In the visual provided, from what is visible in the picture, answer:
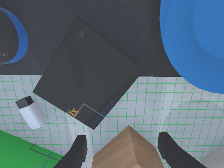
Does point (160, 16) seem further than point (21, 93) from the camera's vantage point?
No

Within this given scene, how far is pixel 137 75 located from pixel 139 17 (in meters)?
0.070

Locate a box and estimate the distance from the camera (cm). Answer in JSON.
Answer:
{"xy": [87, 75], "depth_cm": 13.0}

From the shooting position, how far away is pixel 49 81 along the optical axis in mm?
132

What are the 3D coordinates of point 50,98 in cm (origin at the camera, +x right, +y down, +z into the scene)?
(-7.3, 1.8, 13.8)

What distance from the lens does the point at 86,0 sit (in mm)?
131

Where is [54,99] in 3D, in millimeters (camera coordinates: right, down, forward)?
(-68, 18, 138)

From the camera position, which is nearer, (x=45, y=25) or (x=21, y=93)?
(x=45, y=25)

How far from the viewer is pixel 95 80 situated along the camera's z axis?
131 mm

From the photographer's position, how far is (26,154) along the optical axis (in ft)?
0.551

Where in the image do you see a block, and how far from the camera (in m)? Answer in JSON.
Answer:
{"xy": [127, 154], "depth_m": 0.135}

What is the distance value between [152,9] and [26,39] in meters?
0.153

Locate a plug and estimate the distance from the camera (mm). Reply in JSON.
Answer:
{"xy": [31, 112], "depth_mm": 152}

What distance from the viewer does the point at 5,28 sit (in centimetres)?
11.4

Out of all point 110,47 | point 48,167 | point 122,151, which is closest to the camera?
point 110,47

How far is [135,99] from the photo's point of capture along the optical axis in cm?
16.5

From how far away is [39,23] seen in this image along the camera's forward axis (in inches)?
5.44

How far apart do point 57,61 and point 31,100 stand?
3.00 inches

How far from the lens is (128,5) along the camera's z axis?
132 millimetres

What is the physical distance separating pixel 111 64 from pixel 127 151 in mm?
105
